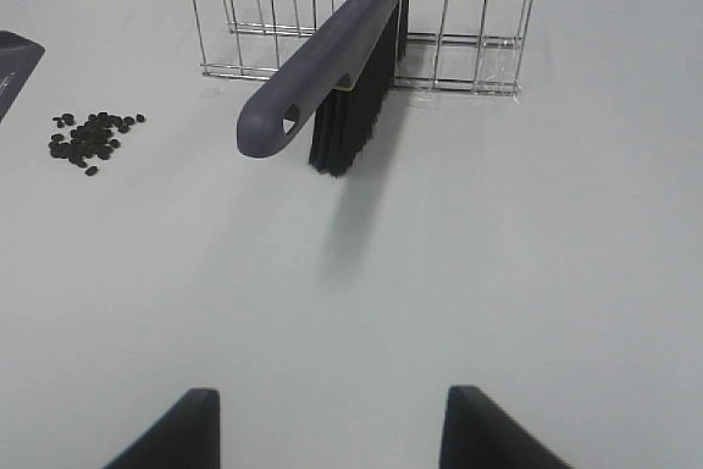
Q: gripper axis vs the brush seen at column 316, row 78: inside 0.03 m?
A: No.
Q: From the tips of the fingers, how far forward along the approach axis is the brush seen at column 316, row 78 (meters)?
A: 0.273 m.
